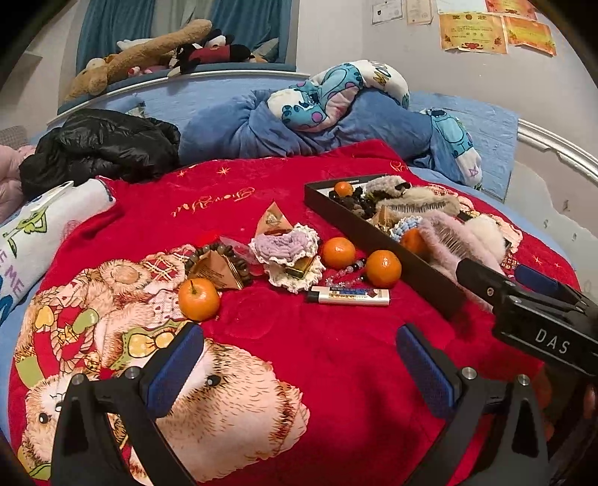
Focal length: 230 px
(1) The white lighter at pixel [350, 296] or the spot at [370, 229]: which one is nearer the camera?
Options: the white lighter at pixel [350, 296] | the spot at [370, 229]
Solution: the white lighter at pixel [350, 296]
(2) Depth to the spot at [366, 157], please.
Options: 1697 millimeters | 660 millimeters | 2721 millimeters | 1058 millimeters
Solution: 660 millimeters
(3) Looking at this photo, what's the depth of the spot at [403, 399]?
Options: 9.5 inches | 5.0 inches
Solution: 5.0 inches
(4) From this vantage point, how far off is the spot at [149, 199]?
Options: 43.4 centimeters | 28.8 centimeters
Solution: 43.4 centimeters
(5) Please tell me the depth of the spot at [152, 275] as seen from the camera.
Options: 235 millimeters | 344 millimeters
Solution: 235 millimeters
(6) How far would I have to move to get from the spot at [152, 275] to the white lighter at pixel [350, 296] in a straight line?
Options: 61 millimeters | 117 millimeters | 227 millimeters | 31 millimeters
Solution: 227 millimeters
